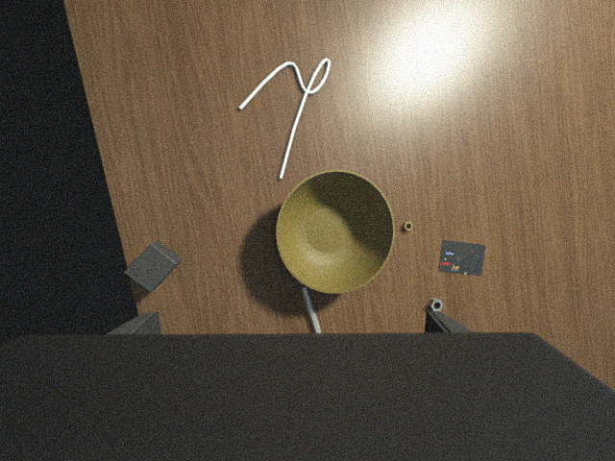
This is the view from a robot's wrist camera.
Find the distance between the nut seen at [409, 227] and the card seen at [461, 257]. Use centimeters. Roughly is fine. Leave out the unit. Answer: 11
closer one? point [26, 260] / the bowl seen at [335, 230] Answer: bowl seen at [335, 230]
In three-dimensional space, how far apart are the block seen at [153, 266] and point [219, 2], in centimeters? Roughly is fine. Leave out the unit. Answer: 36
